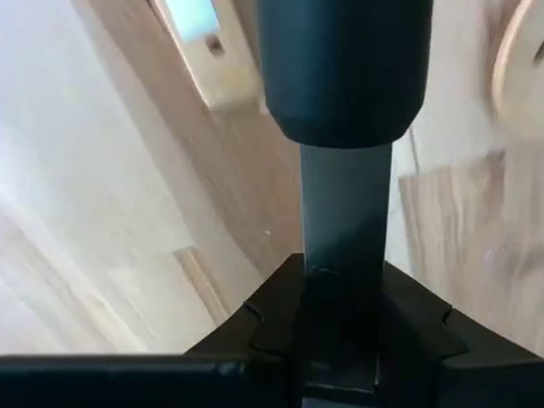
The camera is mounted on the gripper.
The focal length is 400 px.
Pixel (420, 197) lies at roughly 162 millimetres from the camera.
From the viewpoint of this photo, pixel (242, 138) is 147 millimetres away.
The range from the camera to pixel (132, 301) is 191 millimetres.
The real-world distance between pixel (64, 51) and pixel (132, 301) is approximately 112 millimetres.
